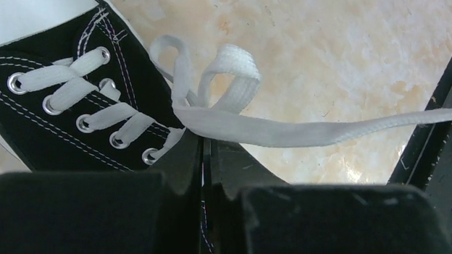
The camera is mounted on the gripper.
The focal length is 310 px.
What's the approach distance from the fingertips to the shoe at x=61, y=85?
0.8cm

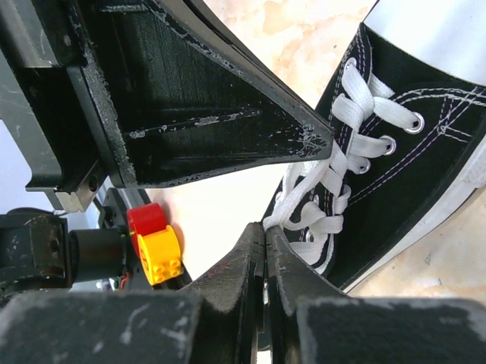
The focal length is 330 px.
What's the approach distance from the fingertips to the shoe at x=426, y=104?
3.2cm

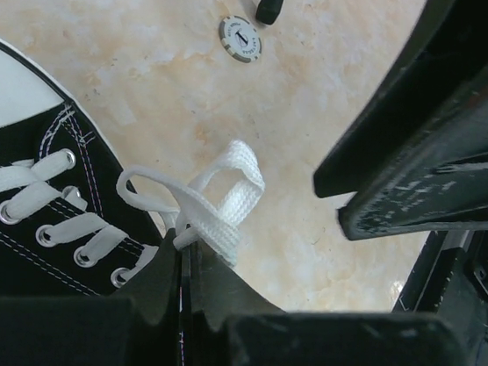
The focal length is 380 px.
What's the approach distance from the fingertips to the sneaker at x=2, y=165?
2.0cm

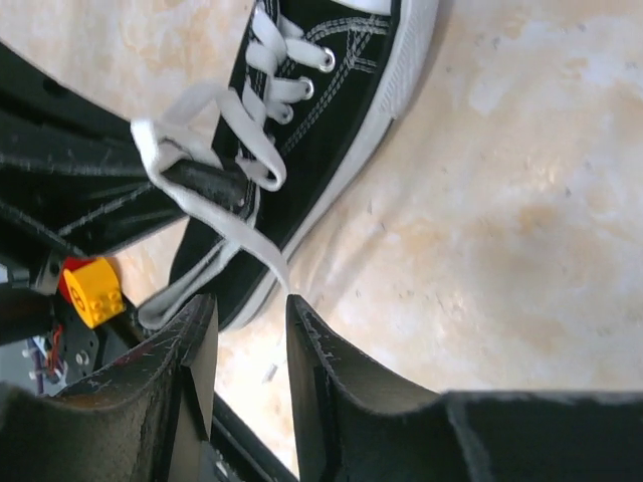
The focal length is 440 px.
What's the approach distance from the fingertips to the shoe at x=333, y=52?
10.2cm

